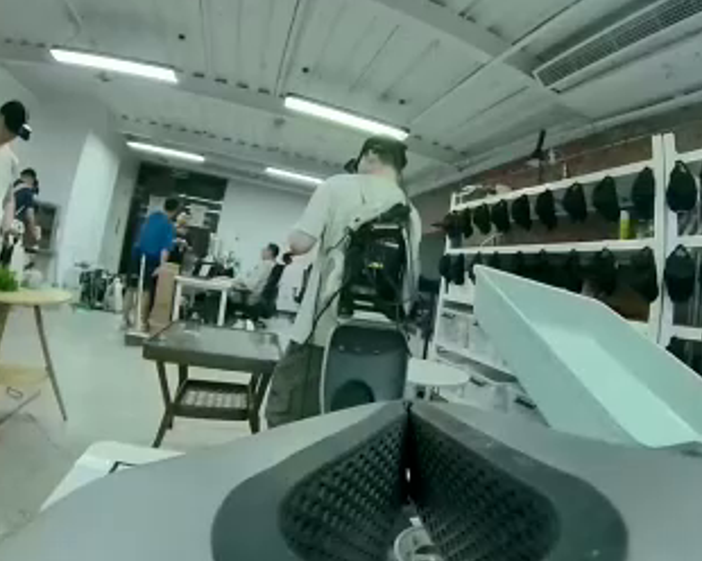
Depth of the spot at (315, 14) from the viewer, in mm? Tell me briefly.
In camera coordinates, the spot at (315, 14) has a depth of 2345 mm.

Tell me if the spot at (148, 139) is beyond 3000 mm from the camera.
yes

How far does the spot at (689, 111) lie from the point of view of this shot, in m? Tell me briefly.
Along the camera's viewing axis, the spot at (689, 111) is 1.625 m out.

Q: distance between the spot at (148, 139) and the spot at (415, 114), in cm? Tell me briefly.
Taking depth into account, the spot at (148, 139) and the spot at (415, 114) are 438.8 cm apart.

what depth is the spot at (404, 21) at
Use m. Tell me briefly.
The distance from the camera to the spot at (404, 21) is 1.977 m.

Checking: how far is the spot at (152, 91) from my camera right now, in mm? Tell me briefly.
Seen from the camera, the spot at (152, 91) lies at a depth of 4054 mm.

